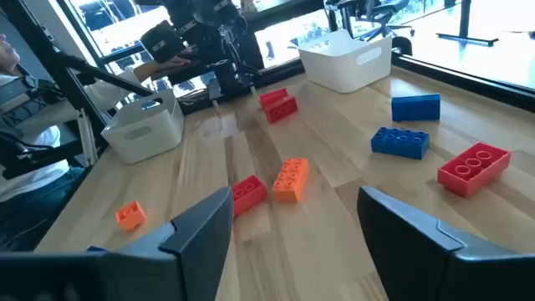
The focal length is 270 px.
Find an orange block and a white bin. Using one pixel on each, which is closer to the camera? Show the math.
Orange block: at (292, 176), depth ≈ 35.0 cm
White bin: at (346, 63), depth ≈ 51.0 cm
Depths: 35.0 < 51.0
Answer: orange block
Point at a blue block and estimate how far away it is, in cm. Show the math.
Location: (394, 141)
Opposite edges: (398, 154), (401, 129)
Span in pixels = √((401 - 398)² + (154 - 129)²) = 25 px
True span ≈ 3.4 cm
Depth = focal length · true span / span in pixels = 270 · 3.4 / 25 = 36.7 cm
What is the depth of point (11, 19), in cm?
54.9
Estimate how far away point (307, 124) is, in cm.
49.1
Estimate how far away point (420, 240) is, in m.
0.07
